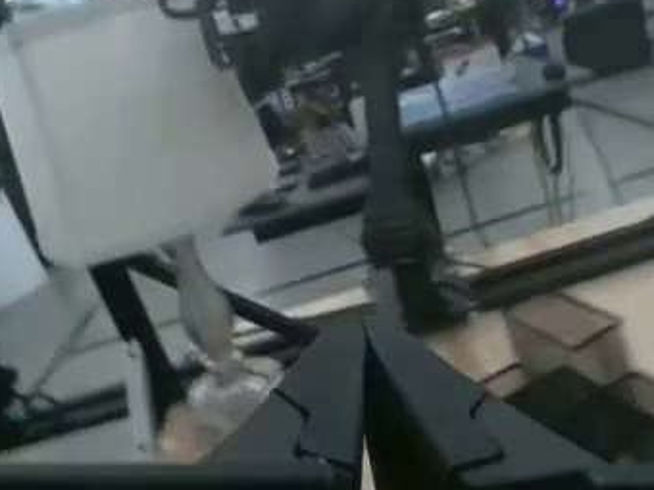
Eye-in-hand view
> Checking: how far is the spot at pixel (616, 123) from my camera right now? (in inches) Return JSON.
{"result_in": 148.4}
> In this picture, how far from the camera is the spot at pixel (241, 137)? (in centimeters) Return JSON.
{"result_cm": 54.6}
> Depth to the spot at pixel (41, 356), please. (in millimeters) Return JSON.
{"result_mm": 3324}
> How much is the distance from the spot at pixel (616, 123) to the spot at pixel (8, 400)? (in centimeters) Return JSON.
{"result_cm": 375.9}
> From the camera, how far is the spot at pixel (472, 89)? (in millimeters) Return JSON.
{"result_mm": 1264}
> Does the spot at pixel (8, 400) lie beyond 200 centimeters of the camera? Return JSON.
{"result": false}
